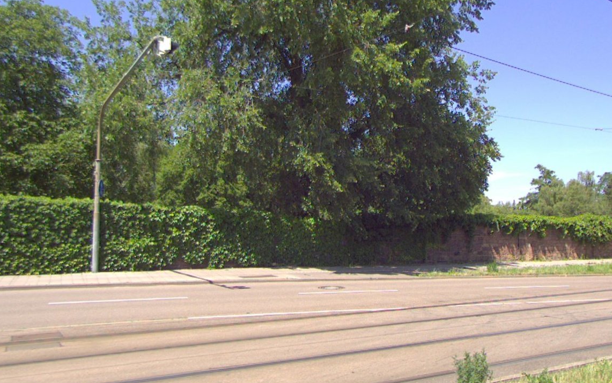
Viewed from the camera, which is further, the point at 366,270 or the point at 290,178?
the point at 290,178

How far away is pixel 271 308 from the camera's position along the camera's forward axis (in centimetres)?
1031

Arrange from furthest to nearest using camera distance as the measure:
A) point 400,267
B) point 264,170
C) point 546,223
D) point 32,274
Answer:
1. point 546,223
2. point 264,170
3. point 400,267
4. point 32,274

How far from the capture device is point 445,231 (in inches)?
1045

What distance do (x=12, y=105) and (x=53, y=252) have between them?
981cm

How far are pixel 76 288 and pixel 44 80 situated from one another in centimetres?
1605

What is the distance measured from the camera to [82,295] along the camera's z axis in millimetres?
12111

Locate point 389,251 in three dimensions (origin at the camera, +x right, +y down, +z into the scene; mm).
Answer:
(3976, 2706, 24656)

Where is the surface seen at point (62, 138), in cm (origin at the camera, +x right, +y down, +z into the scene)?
(-1038, -215, 2308)

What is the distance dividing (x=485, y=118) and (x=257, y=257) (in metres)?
13.8

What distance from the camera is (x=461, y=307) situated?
34.8ft

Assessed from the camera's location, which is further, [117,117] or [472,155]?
[472,155]

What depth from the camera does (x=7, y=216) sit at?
56.0ft

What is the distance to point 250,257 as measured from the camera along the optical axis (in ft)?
68.7

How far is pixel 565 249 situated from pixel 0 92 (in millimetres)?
30913

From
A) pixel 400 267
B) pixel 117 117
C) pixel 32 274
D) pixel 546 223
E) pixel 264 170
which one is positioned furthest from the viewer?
pixel 546 223

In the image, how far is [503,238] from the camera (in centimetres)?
2859

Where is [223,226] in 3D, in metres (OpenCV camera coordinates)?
(-3.16, 1.32, 20.52)

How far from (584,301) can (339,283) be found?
634 centimetres

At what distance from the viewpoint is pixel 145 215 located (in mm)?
19090

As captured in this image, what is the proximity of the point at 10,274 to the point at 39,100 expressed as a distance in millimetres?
13183

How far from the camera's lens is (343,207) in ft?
67.3

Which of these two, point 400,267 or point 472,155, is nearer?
point 400,267
